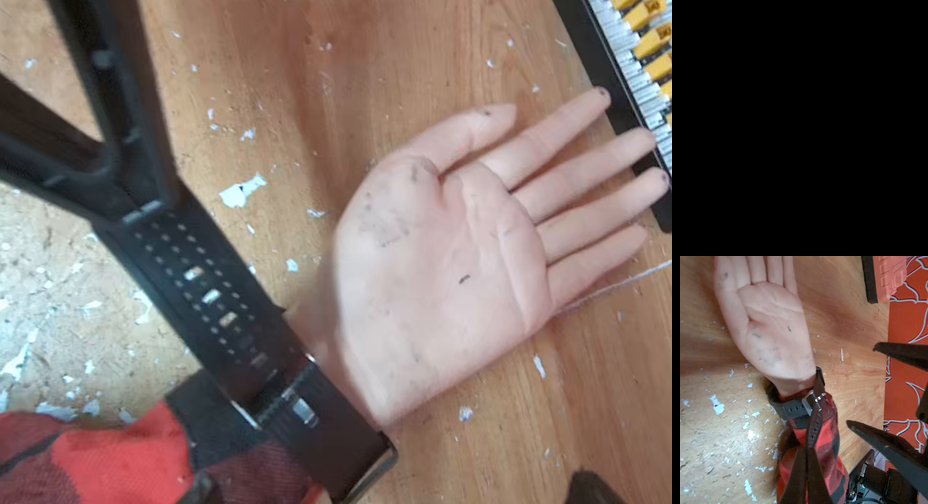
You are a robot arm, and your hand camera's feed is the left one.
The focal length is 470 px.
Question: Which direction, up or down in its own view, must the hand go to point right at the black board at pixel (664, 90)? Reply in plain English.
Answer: Needs to go up.

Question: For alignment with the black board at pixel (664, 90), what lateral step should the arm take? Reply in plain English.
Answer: About 143 mm right, I think.

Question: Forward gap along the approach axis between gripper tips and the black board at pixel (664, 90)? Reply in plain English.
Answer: 196 mm more.

